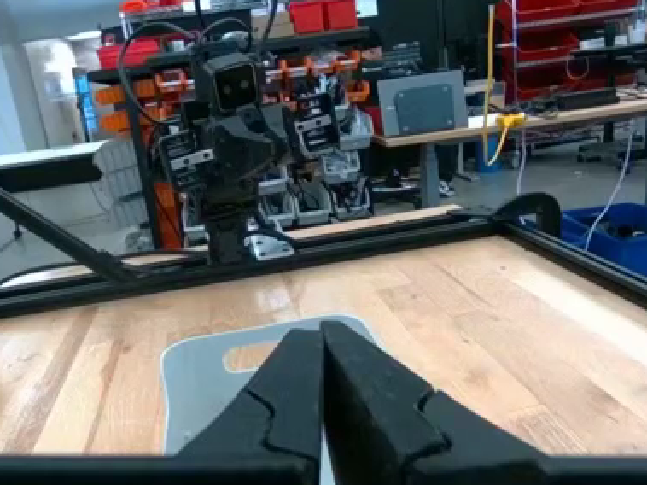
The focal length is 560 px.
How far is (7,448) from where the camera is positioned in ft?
1.33

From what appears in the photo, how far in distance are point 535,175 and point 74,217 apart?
123.01 inches

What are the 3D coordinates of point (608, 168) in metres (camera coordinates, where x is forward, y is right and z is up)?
(3.966, 1.918, 0.504)

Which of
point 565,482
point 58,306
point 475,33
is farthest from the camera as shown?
point 475,33

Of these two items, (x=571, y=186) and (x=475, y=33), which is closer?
(x=571, y=186)

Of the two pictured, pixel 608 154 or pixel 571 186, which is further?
pixel 608 154

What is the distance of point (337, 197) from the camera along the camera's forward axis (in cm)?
236.1

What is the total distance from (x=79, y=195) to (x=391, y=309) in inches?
128.09

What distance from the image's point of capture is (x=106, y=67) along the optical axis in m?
2.39

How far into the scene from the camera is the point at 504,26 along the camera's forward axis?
3.80 m

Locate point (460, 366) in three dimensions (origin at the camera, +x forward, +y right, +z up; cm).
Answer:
(46.6, 11.0, -10.1)

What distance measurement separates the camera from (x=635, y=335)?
1.590 feet

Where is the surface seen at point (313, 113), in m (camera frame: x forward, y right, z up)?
(0.589, -0.012, 0.136)

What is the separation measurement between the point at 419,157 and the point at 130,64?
4.360 ft

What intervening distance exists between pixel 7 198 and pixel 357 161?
5.773ft

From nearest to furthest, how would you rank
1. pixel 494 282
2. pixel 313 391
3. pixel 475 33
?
pixel 313 391 < pixel 494 282 < pixel 475 33

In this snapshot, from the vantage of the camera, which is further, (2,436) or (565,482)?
(2,436)

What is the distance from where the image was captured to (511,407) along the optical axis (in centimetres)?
40.7

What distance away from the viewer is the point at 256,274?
717 millimetres

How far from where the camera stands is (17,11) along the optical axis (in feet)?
13.64

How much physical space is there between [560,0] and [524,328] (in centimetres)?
393.3

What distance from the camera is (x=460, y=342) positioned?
50.3 cm

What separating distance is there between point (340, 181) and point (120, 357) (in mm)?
1821
